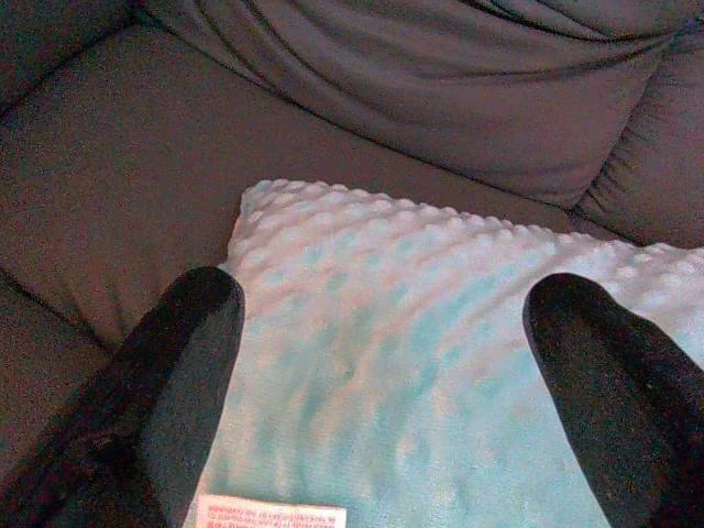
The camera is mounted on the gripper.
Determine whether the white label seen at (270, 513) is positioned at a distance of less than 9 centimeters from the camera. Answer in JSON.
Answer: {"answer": false}
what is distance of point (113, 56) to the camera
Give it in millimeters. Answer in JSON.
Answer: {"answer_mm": 332}
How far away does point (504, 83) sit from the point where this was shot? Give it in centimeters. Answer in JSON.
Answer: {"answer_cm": 41.1}
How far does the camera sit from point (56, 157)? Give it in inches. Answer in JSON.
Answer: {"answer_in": 10.5}
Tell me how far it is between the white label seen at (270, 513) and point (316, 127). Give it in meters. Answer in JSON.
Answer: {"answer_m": 0.323}
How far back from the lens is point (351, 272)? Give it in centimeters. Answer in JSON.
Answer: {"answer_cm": 21.0}
